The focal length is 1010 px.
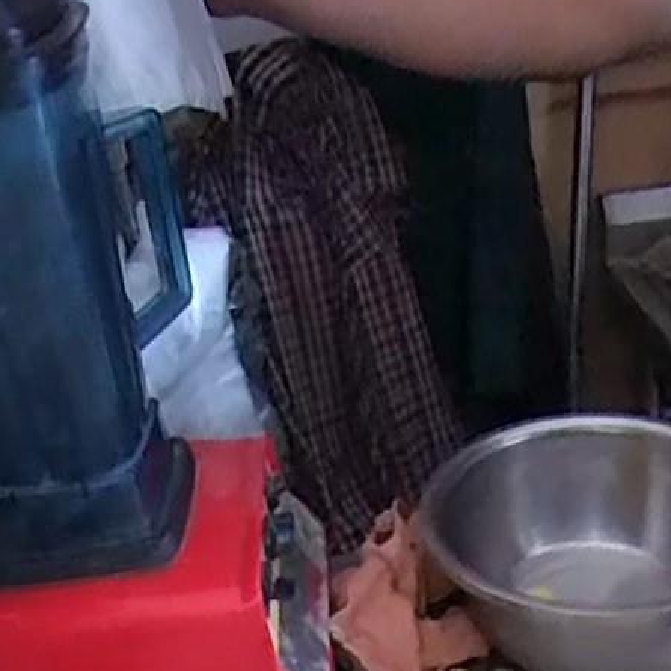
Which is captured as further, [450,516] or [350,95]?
[350,95]

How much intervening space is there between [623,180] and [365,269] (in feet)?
1.367

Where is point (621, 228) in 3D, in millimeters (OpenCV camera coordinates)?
(369, -137, 1316)

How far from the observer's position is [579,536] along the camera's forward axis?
31.34 inches

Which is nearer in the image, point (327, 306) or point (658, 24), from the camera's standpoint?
point (658, 24)

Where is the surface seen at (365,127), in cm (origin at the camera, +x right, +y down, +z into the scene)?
(3.2, -21.8, 108.2)

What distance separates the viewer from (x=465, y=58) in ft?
2.726

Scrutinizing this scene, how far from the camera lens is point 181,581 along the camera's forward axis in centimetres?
58.0

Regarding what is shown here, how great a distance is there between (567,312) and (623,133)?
0.234m

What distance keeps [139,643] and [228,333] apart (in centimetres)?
31.4

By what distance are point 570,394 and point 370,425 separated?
0.345 m

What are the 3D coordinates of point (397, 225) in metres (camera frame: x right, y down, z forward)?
(0.070, -0.124, 1.156)

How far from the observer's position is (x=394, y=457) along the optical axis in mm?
1136

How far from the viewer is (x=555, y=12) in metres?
0.840

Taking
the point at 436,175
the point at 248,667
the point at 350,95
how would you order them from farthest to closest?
the point at 436,175, the point at 350,95, the point at 248,667

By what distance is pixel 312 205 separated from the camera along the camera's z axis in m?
1.104

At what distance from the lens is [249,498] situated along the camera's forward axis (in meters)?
0.734

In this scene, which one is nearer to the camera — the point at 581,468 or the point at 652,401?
the point at 581,468

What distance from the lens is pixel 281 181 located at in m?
1.107

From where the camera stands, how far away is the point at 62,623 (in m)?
0.545

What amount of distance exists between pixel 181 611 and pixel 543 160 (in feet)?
2.881

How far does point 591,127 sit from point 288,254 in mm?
430

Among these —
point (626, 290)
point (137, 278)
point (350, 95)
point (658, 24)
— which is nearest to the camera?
point (137, 278)
